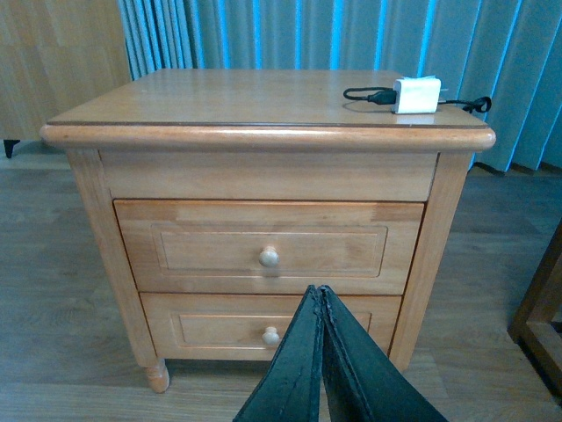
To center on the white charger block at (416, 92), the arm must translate right.
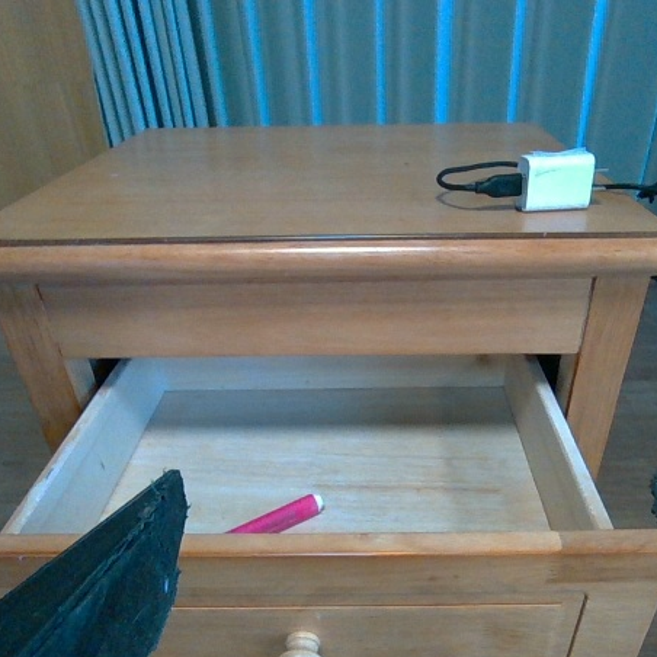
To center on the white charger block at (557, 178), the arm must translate right.
